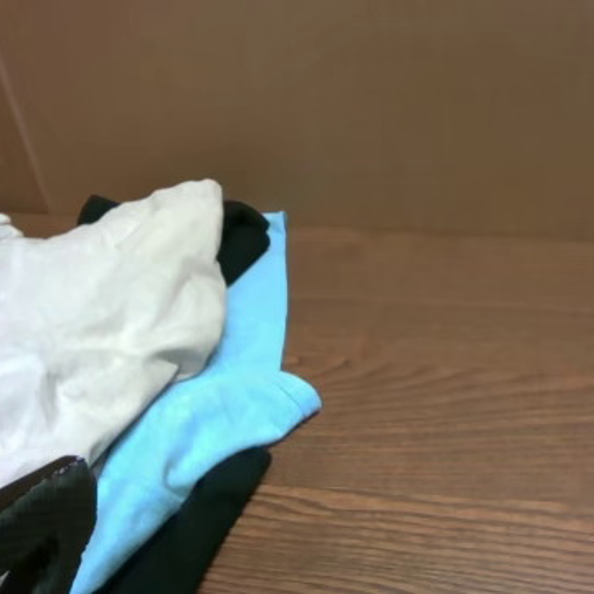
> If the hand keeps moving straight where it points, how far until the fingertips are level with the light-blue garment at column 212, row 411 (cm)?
About 18.5 centimetres.
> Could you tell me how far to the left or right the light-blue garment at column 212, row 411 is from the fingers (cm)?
Left by 8.4 centimetres.
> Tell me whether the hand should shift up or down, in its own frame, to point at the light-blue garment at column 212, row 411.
Down.
